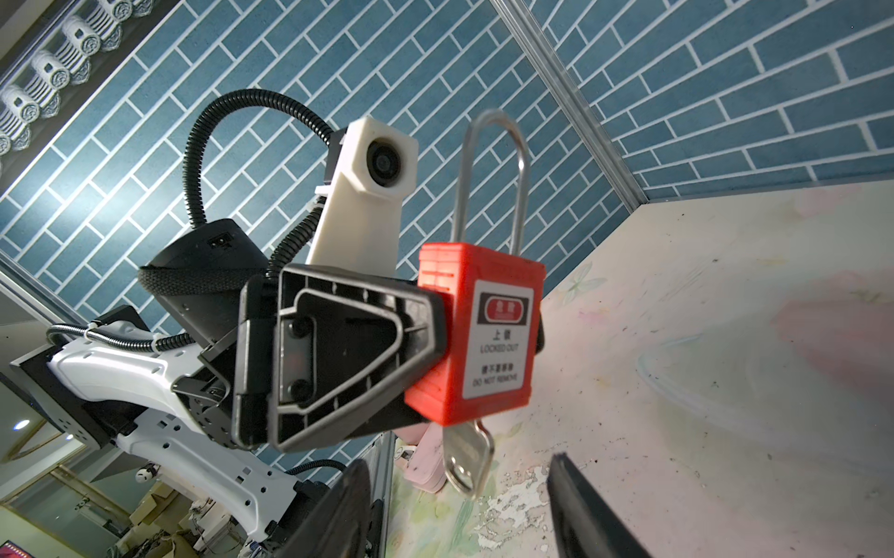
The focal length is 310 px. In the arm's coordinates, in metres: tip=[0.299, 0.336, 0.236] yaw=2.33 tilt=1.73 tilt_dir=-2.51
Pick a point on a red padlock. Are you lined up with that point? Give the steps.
Red padlock: at (489, 283)
Spot straight below the gripper: (451, 472)
Gap right in the picture ≈ 0.042 m
Gap up in the picture ≈ 0.008 m
Picture right, in the arm's axes = (cos(yaw), sin(yaw)) = (cos(2.33), sin(2.33)) = (-0.688, 0.725)
Picture up, in the arm's axes = (-sin(yaw), cos(yaw)) = (-0.725, -0.688)
Move = gap right × picture right + gap up × picture up = 0.042 × (-0.688, 0.725) + 0.008 × (-0.725, -0.688) = (-0.035, 0.025) m
New position = tip + move = (0.299, 0.336) + (-0.035, 0.025) = (0.264, 0.361) m
Length of the move = √((-0.035)² + 0.025²) = 0.043 m
Lined up (within 0.02 m)? 0.043 ≥ 0.02, so no
